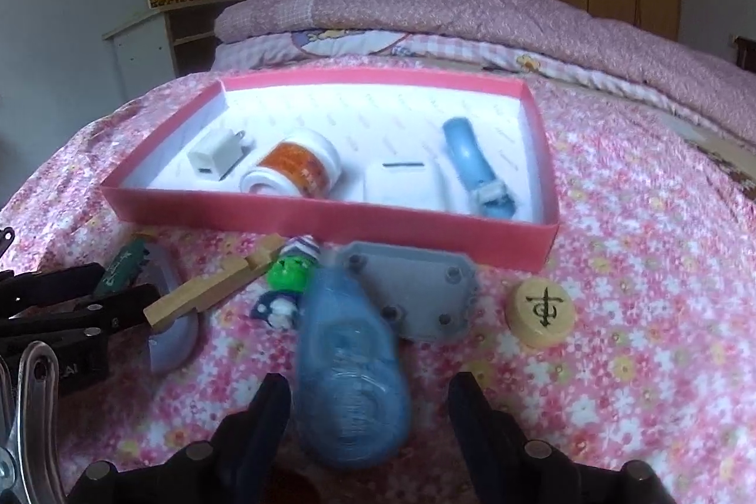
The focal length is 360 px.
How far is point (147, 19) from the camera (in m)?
0.894
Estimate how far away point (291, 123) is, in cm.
26.5
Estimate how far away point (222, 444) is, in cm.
7.8
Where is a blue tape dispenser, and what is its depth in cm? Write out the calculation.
Position in the image: (350, 380)
Endpoints: (295, 366), (402, 366)
Size in the image = 402 - 295 = 107 px
Physical size ≈ 3.7 cm
Depth = focal length × physical size / size in the image = 360 × 3.7 / 107 = 12.4 cm
